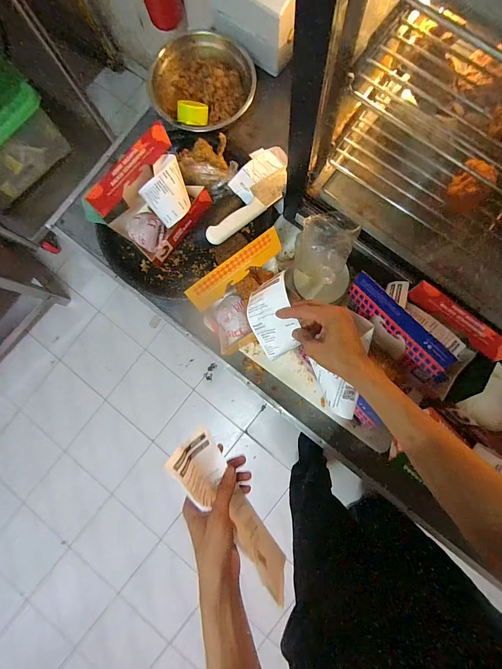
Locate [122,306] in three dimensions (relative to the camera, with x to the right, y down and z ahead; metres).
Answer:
(-0.582, -0.127, 1.430)

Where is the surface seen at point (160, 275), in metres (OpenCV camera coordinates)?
(-0.180, -0.116, 0.623)

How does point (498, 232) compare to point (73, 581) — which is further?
point (73, 581)

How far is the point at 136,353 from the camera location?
1.46 metres

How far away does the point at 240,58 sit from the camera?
2.063ft

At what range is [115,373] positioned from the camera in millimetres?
1464

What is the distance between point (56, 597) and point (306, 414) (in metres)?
1.67

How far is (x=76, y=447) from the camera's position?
4.767 ft

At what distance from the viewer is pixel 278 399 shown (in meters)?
0.63

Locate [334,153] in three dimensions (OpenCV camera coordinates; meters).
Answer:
(0.134, -0.292, 0.506)

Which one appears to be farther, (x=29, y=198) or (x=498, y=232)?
(x=29, y=198)

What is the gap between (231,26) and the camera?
60.8cm

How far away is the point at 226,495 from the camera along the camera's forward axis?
38.6 cm

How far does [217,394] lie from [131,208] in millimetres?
949

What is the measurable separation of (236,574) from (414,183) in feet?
1.99

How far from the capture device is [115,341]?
1.46 metres

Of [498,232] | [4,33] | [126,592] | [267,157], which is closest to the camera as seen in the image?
[498,232]

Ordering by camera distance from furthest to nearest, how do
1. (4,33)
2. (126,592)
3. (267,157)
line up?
(126,592)
(4,33)
(267,157)

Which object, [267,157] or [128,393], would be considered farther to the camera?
[128,393]

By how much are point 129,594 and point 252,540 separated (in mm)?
1415

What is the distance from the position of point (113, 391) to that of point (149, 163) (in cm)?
117.1

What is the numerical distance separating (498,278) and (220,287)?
0.44m

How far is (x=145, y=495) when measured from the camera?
1.37 m
